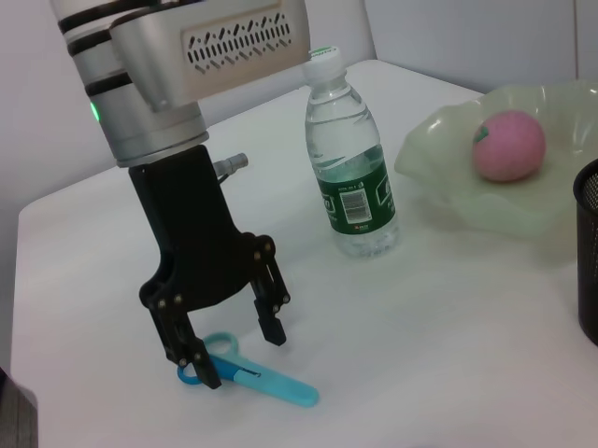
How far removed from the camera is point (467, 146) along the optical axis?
0.564 meters

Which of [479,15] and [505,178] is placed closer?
[505,178]

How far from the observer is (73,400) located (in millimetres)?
453

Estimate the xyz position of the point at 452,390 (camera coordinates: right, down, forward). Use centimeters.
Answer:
(9.4, 10.5, 36.3)

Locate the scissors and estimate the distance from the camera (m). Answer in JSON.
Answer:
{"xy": [271, 385], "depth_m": 0.401}

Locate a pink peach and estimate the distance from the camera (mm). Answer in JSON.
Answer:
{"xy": [508, 144], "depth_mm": 503}

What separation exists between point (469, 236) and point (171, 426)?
0.283 metres

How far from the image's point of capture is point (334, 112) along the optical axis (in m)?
0.434

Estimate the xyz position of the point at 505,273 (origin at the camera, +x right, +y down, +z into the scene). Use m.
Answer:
(0.153, 0.037, 0.437)

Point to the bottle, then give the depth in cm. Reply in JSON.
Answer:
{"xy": [351, 160], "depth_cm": 44.7}

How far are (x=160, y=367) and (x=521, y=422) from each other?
0.895 ft

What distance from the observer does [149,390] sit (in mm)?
439

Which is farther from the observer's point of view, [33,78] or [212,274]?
[33,78]

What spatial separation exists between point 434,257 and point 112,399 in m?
0.282

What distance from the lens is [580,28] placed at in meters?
0.542

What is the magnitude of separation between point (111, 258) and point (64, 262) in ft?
0.215

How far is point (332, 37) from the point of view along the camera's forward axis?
920 mm

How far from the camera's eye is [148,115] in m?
0.308

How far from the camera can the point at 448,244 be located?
486mm

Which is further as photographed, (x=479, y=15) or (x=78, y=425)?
(x=479, y=15)

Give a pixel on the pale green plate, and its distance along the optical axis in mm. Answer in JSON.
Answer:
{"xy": [448, 190], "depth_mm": 535}
